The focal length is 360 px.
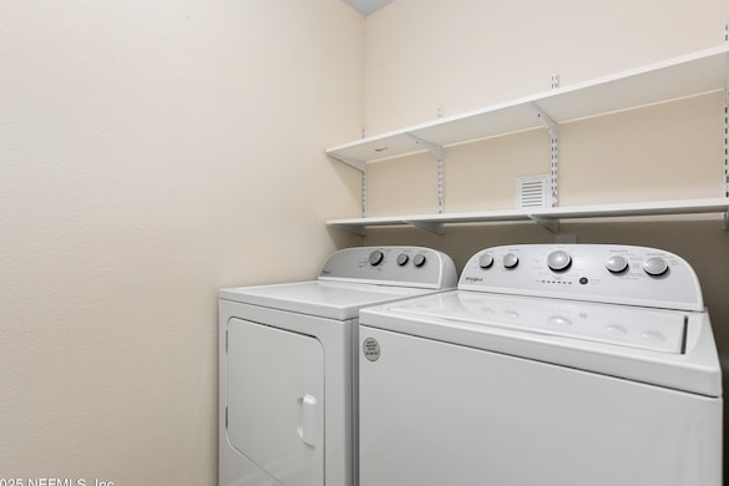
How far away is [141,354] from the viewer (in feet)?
4.26

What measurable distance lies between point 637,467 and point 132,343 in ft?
4.67

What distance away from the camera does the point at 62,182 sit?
1144mm

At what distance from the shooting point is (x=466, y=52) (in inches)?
69.5

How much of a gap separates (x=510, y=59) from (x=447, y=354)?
144 cm

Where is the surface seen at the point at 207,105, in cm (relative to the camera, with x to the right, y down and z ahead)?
(-64, -56, 150)

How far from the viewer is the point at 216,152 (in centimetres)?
152

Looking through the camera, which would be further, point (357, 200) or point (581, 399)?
point (357, 200)

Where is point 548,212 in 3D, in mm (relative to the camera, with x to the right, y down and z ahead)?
(653, -108, 1261)

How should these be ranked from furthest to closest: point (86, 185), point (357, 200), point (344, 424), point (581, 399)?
1. point (357, 200)
2. point (86, 185)
3. point (344, 424)
4. point (581, 399)

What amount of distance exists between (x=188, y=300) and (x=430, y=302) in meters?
0.93

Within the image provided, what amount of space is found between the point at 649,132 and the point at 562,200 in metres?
0.36

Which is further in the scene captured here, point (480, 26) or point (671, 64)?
point (480, 26)

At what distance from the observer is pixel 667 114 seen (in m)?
1.24

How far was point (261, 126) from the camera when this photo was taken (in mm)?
1681

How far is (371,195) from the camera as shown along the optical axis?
7.11ft

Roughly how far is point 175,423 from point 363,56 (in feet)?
6.97

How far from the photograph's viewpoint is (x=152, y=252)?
133 centimetres

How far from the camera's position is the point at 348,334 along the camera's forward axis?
101cm

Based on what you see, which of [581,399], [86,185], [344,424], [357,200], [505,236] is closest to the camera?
[581,399]

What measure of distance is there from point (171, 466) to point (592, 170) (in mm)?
1951

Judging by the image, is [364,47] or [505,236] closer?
[505,236]

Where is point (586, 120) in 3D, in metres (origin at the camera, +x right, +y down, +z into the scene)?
(0.88, -0.49, 1.41)
